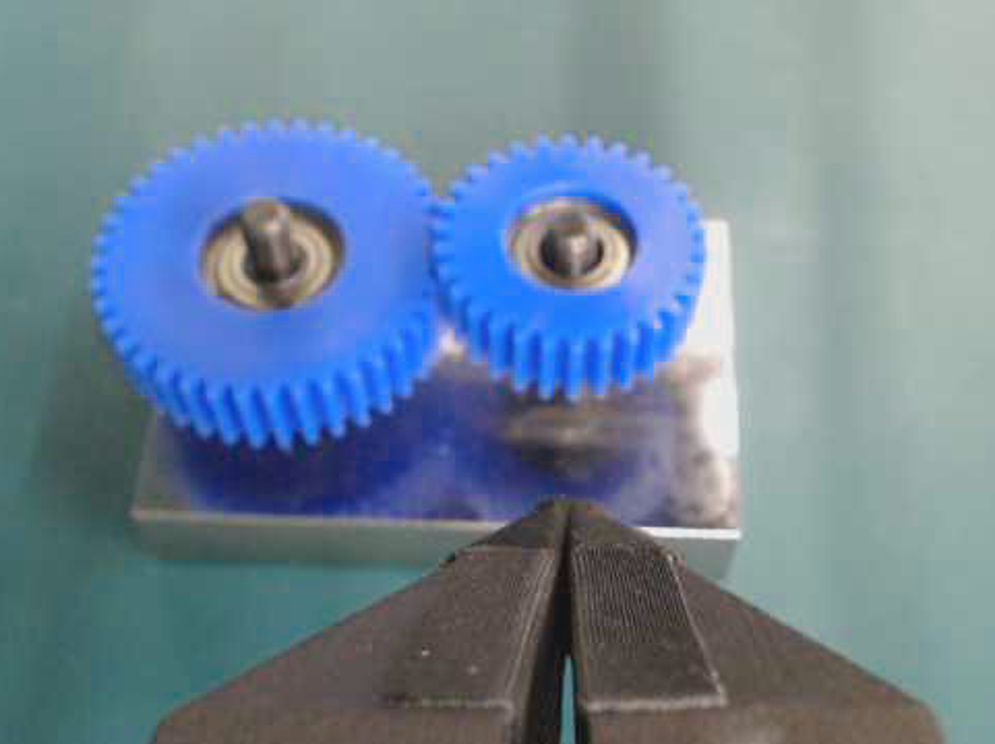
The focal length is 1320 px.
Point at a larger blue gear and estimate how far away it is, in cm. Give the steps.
Position in the image: (282, 375)
Edge pixels: (92, 286), (433, 286)
Apparent span = 433 - 92 = 341 px
Physical span ~ 7.7 cm
Distance = focal length * physical span / apparent span = 1320 * 7.7 / 341 = 29.8 cm
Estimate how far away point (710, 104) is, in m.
0.41
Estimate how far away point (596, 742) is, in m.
0.10
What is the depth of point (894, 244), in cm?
38.4
